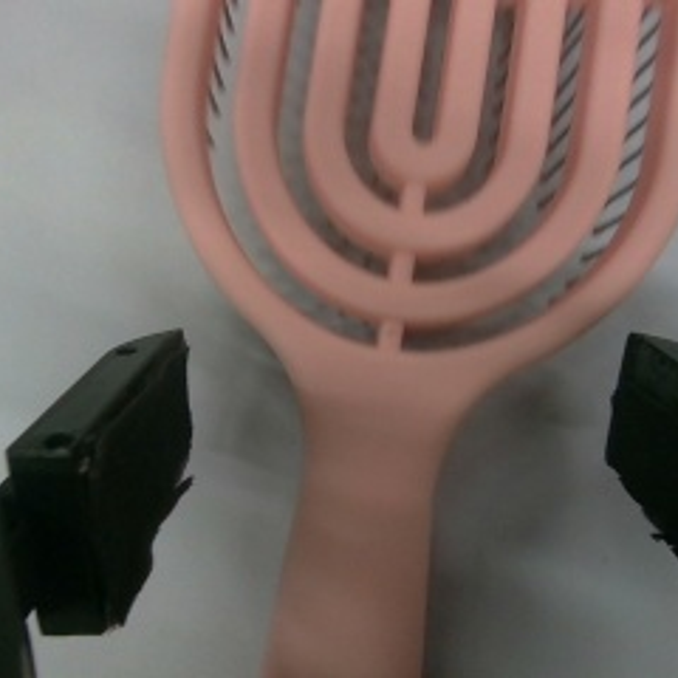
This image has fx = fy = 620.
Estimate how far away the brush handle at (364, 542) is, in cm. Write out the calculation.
Physical span ≈ 2.0 cm
Edges: (291, 532), (429, 551)
Apparent span = √((429 − 291)² + (551 − 532)²) = 139 px
Depth = focal length × physical span / apparent span = 620 × 2.0 / 139 = 8.9 cm
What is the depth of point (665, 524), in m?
0.079
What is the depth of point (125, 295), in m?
0.116
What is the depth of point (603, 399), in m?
0.114
